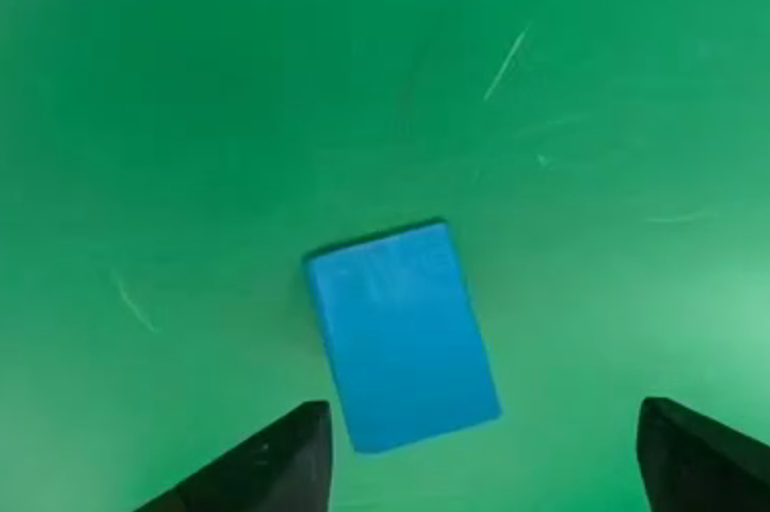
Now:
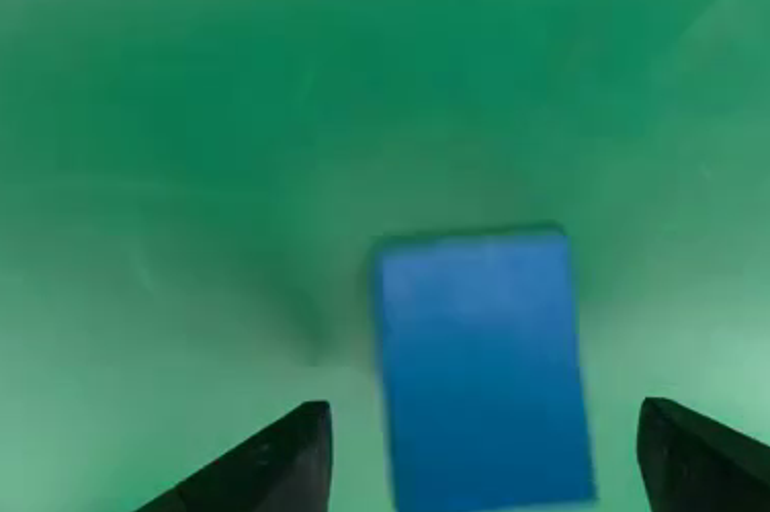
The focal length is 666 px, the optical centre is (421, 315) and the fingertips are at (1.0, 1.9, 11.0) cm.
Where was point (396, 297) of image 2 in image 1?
[327, 291]
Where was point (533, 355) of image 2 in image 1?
[440, 320]
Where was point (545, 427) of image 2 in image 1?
[458, 372]
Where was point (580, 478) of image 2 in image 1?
[490, 403]
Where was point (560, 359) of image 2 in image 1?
[462, 320]
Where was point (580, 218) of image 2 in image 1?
[460, 212]
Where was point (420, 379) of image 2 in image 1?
[358, 352]
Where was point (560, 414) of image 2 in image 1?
[468, 362]
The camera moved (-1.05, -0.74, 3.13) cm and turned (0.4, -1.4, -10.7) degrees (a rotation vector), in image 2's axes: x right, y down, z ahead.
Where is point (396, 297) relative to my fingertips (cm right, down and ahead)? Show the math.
Match in image 1: (327, 291)
Lens distortion: small
With the camera's turn undone = (327, 291) rotated by (-0.4, 1.4, 10.7) degrees = (349, 280)
Shift in x = 349 - 396 = -47 px
Pixels from centre = 349 - 421 = -72 px
Depth = (focal length * move right - pixels from centre * move ahead) / shift = (666 * (-1.05) - (-72) * 3.13) / (-47) = (-699.3 - (-225.36)) / (-47) = -473.94 / (-47) = 10.1 cm
Right of the camera = (x - centre x) * depth / focal length = (396 - 421) * 10.1 / 666 = -0.4 cm
Down from the camera = (y - centre y) * depth / focal length = (297 - 315) * 10.1 / 666 = -0.3 cm
Offset = (right, down, depth) - fingertips = (-0.4, -0.3, 10.1) - (1.0, 1.9, 11.0) = (-1.4, -2.2, -0.9) cm
Between the fingers? no
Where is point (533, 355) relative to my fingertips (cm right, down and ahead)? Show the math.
Match in image 1: (440, 320)
Lens distortion: small
With the camera's turn undone = (440, 320) rotated by (-0.4, 1.4, 10.7) degrees = (455, 330)
Shift in x = 455 - 533 = -78 px
Pixels from centre = 455 - 421 = 34 px
Depth = (focal length * move right - pixels from centre * move ahead) / shift = (666 * (-1.05) - 34 * 3.13) / (-78) = (-699.3 - 106.42) / (-78) = -805.72 / (-78) = 10.3 cm
Right of the camera = (x - centre x) * depth / focal length = (533 - 421) * 10.3 / 666 = 1.7 cm
Down from the camera = (y - centre y) * depth / focal length = (355 - 315) * 10.3 / 666 = 0.6 cm
Offset = (right, down, depth) - fingertips = (1.7, 0.6, 10.3) - (1.0, 1.9, 11.0) = (0.7, -1.3, -0.7) cm
Between the fingers? maybe
